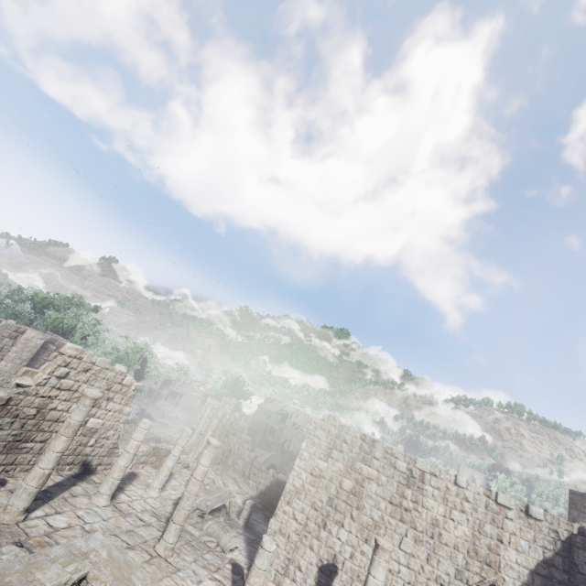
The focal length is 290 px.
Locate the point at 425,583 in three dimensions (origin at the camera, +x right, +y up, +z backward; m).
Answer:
(4.83, -10.61, -10.70)

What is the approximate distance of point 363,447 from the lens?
13.2 meters

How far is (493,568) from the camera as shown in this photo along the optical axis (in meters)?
10.5

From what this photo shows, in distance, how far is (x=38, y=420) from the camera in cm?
1139

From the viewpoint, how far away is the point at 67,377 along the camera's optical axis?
12.0 meters

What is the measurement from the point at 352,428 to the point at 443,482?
405 cm

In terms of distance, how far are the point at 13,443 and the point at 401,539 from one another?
594 inches

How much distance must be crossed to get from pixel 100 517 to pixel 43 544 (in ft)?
8.46

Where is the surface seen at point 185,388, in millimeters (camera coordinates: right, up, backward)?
(-28296, -25166, -77062)

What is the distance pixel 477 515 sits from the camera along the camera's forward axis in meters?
11.3

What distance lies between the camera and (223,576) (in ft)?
36.3

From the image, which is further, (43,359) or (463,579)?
(43,359)

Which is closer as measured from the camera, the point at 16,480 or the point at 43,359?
the point at 16,480

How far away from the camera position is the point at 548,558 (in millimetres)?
10297

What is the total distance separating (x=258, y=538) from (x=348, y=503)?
6790mm

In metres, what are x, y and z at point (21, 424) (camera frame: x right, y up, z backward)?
(-10.08, -4.88, -10.88)

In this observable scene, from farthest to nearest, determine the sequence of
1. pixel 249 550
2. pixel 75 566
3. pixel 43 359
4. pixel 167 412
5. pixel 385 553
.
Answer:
pixel 167 412, pixel 43 359, pixel 249 550, pixel 385 553, pixel 75 566

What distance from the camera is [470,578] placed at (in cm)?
1052

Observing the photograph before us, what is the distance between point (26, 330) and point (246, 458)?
18.5 meters

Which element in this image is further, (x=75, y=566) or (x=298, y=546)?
(x=298, y=546)

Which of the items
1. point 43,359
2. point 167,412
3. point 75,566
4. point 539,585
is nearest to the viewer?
point 75,566

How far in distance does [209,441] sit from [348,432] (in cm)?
620

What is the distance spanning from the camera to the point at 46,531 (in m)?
9.10
